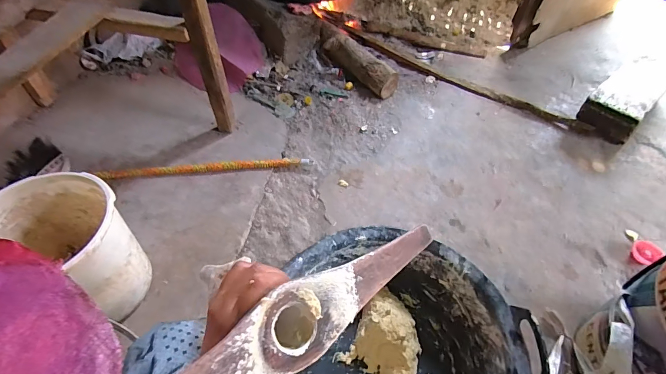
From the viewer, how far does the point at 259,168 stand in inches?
39.46

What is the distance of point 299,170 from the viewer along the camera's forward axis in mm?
1021

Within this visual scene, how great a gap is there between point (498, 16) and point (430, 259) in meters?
1.392

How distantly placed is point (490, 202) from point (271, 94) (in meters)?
0.791

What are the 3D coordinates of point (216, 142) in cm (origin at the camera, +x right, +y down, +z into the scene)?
(-35.6, -13.8, 108.6)

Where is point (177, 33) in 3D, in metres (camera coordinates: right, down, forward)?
(-0.384, -0.379, 0.876)

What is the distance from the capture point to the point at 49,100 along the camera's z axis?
3.940 ft

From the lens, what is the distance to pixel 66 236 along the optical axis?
0.779 m

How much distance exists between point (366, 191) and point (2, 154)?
110.2 centimetres

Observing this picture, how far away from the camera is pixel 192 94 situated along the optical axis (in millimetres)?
1216

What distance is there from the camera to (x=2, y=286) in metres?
0.369

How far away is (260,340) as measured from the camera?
264 mm

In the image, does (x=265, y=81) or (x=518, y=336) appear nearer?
(x=518, y=336)

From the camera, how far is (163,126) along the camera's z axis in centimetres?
112.6

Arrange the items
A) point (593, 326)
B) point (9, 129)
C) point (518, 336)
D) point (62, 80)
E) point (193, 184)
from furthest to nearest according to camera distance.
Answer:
point (62, 80) > point (9, 129) > point (193, 184) > point (593, 326) > point (518, 336)

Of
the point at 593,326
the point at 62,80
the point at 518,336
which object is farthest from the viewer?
the point at 62,80

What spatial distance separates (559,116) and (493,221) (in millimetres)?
522

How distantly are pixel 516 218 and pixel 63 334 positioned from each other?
0.939m

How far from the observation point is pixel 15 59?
2.430 feet

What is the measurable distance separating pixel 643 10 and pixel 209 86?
197.6 centimetres

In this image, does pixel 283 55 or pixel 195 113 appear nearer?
pixel 195 113

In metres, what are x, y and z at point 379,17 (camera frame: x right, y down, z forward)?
(0.199, -0.732, 1.527)

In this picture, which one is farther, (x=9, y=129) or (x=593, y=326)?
(x=9, y=129)
